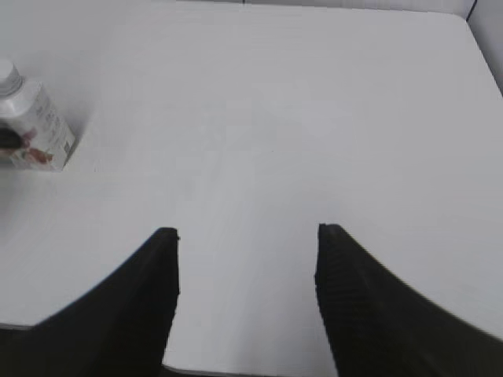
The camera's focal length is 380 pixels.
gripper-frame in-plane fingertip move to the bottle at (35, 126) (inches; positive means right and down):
(-8.5, 1.9)
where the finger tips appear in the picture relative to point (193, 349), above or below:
above
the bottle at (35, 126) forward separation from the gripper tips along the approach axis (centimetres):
29.1
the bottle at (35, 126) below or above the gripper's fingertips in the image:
above
